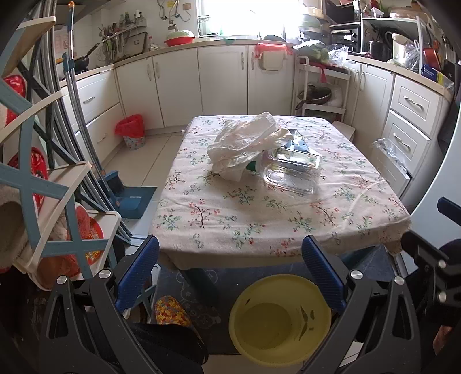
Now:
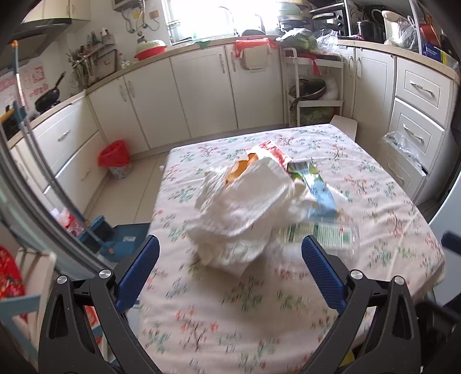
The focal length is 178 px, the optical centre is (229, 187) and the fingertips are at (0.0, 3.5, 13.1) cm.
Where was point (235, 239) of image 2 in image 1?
[240, 152]
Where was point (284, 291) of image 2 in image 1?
[269, 196]
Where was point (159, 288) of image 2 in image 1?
[178, 188]
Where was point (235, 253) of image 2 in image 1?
[239, 159]
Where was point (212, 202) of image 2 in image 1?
[228, 133]
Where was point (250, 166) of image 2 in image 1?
[255, 118]
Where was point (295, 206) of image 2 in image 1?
[280, 139]
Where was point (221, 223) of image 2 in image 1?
[233, 144]
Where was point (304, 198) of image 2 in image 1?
[286, 134]
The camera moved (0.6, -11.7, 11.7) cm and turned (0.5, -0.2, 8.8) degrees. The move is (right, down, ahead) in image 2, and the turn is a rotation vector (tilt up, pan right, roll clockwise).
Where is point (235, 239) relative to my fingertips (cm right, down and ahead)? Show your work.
Match in image 1: (240, 152)
Lens distortion: small
Without the rotation = (240, 152) rotated by (-0.5, 0.2, -8.8) degrees = (235, 152)
Disparity in y = 152 - 239 = -87 px
Pixels from centre = 152 - 187 = -35 px
Depth = (focal length * move down - pixels from centre * move ahead) / disparity = (178 * (-11.7) - (-35) * 11.7) / (-87) = (-2082.6 - (-409.5)) / (-87) = -1673.1 / (-87) = 19.2 cm
Right of the camera: about 0.7 cm
Down from the camera: about 5.8 cm
Offset = (right, down, depth) - fingertips = (0.7, 5.8, 19.2) - (0.0, 3.5, 13.1) = (0.7, 2.3, 6.1) cm
Between the fingers? no
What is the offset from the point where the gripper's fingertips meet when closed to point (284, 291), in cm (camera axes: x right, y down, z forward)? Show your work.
Match in image 1: (269, 196)
Lens distortion: too large to triangulate
Depth by eye: about 17.7 cm
Right of the camera: about 6.5 cm
Down from the camera: about 12.4 cm
Offset = (right, down, depth) - fingertips = (6.5, 12.4, 17.7) - (0.0, 3.5, 13.1) = (6.5, 8.9, 4.6) cm
Between the fingers? no
